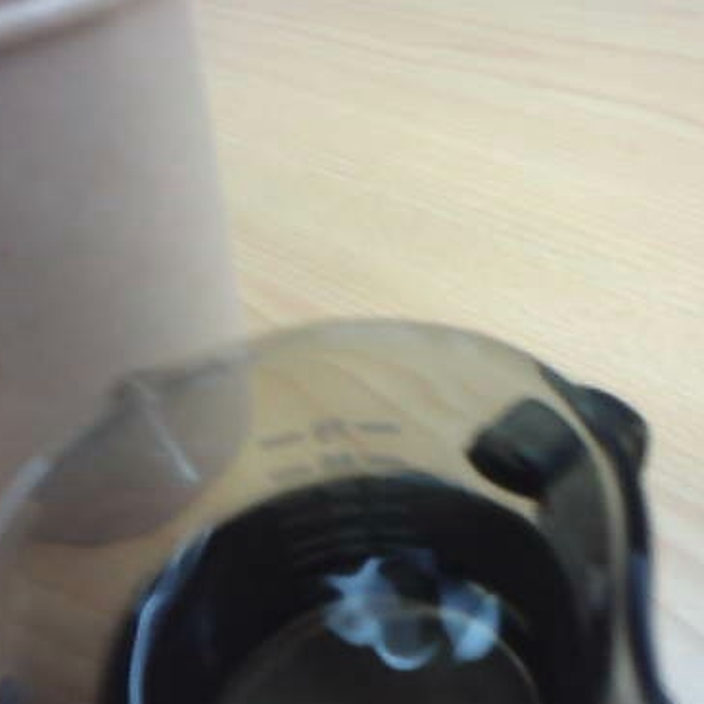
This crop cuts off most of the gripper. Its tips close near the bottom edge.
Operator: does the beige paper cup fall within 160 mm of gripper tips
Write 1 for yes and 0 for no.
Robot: 1
